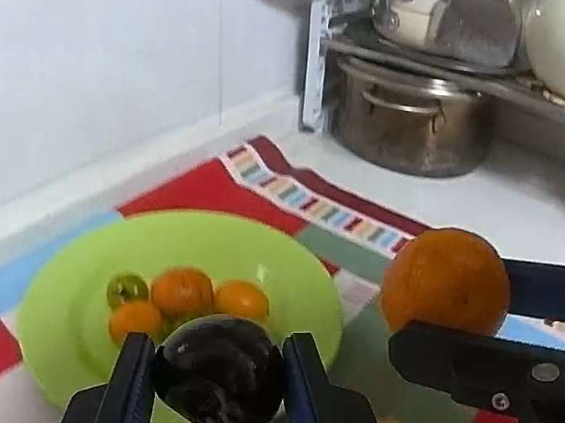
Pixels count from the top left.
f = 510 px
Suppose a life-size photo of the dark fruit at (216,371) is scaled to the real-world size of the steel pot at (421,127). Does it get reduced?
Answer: no
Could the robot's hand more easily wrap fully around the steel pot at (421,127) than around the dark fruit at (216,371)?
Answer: no
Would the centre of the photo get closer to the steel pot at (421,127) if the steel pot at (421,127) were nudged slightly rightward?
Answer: no
